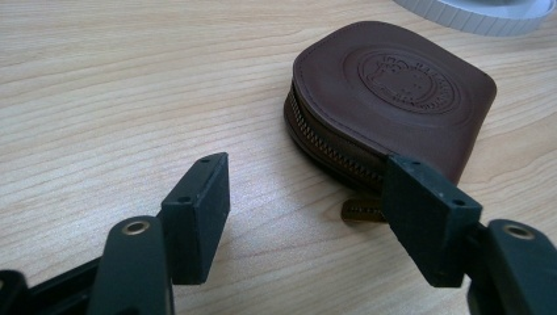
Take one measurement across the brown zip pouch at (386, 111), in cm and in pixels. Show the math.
True size ≈ 8.6 cm
Edge pixels: (294, 65), (471, 153)
Size in the image = sqrt((471 - 294)^2 + (153 - 65)^2) = 198 px
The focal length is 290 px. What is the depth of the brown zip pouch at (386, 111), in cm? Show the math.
Depth = focal length * true size / size in the image = 290 * 8.6 / 198 = 12.6 cm
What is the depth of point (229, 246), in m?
0.112
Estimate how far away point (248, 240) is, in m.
0.114
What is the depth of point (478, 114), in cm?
13.3
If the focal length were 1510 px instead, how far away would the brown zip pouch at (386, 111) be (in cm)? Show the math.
Depth = focal length * true size / size in the image = 1510 * 8.6 / 198 = 65.6 cm
